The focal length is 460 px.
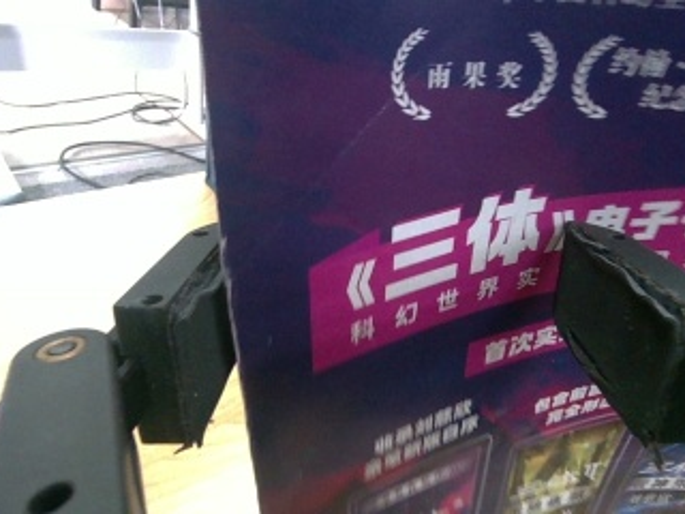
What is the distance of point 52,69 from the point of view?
154.3 cm

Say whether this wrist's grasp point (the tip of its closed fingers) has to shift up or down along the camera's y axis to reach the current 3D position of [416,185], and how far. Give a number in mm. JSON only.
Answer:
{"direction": "up", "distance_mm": 22}

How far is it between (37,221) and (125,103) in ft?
6.112

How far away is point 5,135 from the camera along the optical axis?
1.626 metres

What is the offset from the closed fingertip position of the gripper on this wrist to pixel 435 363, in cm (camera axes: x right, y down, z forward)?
(0.7, 2.2, 1.2)

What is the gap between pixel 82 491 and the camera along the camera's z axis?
49 millimetres

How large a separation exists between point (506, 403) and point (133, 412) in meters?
0.107

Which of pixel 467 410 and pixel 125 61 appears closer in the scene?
pixel 467 410

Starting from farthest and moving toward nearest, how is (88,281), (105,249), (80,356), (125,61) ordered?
(125,61) → (105,249) → (88,281) → (80,356)

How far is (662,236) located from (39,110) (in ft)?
7.083

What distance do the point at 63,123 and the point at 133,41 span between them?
423mm

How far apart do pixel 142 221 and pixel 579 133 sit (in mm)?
361

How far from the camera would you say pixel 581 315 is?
90mm

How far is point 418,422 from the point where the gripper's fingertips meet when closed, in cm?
4.5

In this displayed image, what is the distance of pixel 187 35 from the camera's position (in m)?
1.701

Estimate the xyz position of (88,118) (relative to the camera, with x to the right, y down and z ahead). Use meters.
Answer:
(-0.974, -0.533, 1.843)

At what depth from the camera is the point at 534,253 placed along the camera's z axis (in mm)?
117

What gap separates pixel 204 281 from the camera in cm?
8.4

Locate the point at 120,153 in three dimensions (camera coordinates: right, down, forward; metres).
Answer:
(-0.766, -0.361, 1.656)

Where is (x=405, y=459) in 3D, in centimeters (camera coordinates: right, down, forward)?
(1.9, 5.9, 13.5)

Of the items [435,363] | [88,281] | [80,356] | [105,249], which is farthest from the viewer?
[105,249]

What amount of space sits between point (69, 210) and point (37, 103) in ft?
5.947

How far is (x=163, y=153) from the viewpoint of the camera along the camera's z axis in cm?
171.3

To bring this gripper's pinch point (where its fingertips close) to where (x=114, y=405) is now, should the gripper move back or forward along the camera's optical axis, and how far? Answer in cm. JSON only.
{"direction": "back", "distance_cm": 5.1}

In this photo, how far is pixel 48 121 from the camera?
1.770 meters

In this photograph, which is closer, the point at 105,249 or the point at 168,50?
the point at 105,249

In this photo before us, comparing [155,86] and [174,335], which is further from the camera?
[155,86]
